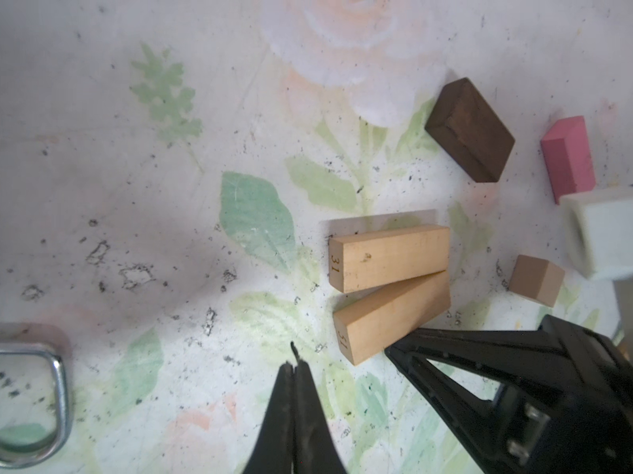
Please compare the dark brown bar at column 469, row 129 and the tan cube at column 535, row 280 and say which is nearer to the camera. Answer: The dark brown bar.
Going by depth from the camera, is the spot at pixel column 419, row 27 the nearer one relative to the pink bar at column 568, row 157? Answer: Yes.
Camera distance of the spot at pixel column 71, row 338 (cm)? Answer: 9.7 cm.
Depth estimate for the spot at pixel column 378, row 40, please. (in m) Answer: 0.140 m.
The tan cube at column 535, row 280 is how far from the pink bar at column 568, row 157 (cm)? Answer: 8.9 cm.
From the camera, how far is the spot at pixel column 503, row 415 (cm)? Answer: 14.2 cm.
